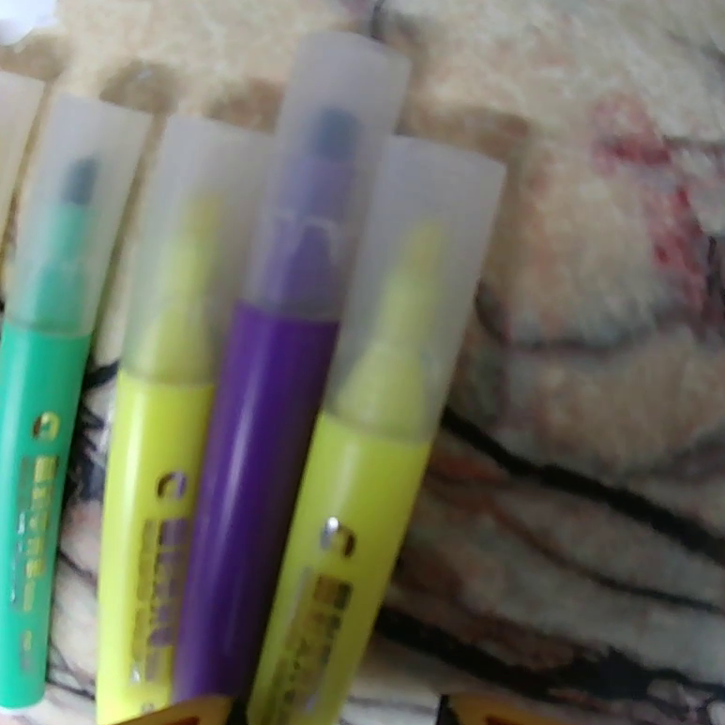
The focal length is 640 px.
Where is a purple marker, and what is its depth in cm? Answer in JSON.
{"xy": [344, 94], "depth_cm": 7.8}
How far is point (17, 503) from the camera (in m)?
0.096
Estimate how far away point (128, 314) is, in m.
0.087
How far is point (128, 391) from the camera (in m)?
0.085
